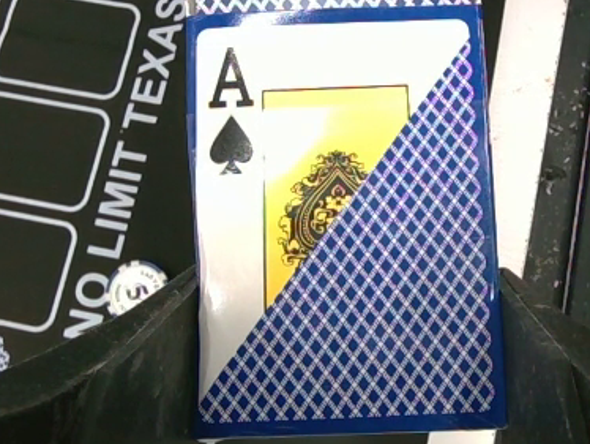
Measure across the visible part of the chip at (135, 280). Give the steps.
Real size ≈ 3.4 cm
Edges: (110, 298), (155, 267)
Apparent size = sqrt((155 - 110)^2 + (298 - 267)^2) = 55 px
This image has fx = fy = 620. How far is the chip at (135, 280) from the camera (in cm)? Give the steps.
Distance from the camera = focal length * real size / apparent size = 620 * 3.4 / 55 = 38.3 cm
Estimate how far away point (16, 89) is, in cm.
42.1
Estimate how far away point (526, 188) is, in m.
0.401
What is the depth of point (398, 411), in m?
0.069
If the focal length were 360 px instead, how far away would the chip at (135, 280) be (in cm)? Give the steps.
Distance from the camera = focal length * real size / apparent size = 360 * 3.4 / 55 = 22.3 cm
